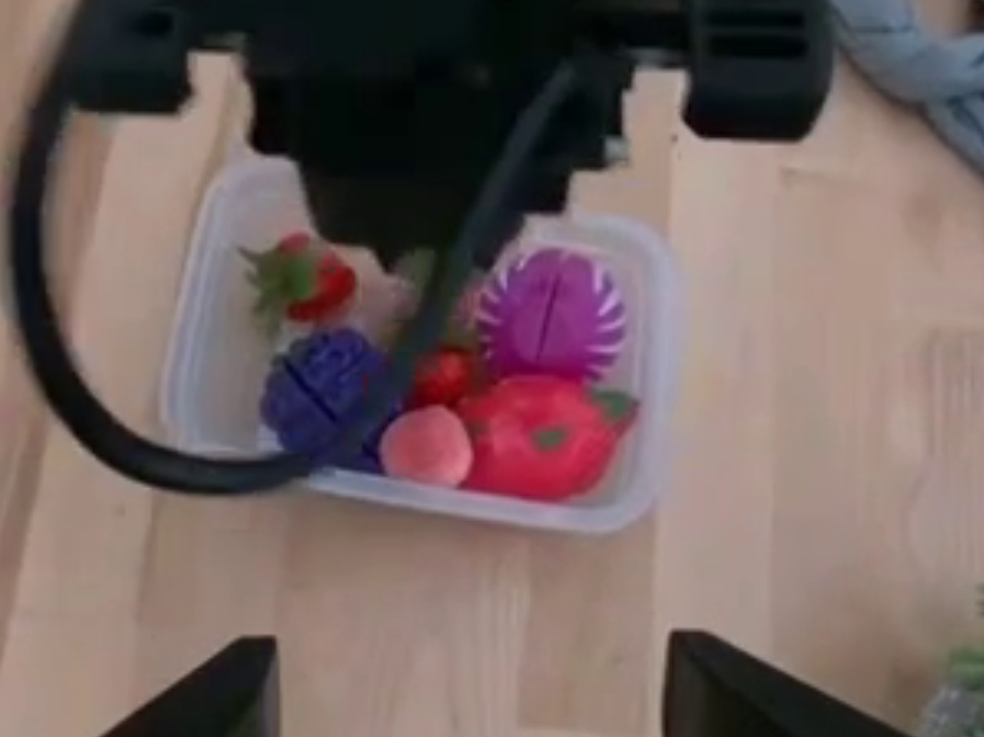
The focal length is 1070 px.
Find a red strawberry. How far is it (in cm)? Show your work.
Position in the image: (301, 274)
Edge pixels: (254, 288), (354, 270)
Size in the image = sqrt((354 - 254)^2 + (288 - 270)^2) = 102 px
Real size: about 4.0 cm
Depth = focal length * real size / size in the image = 1070 * 4.0 / 102 = 42.0 cm
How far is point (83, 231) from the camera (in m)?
0.427
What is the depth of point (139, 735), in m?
0.081
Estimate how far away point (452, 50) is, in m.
0.202
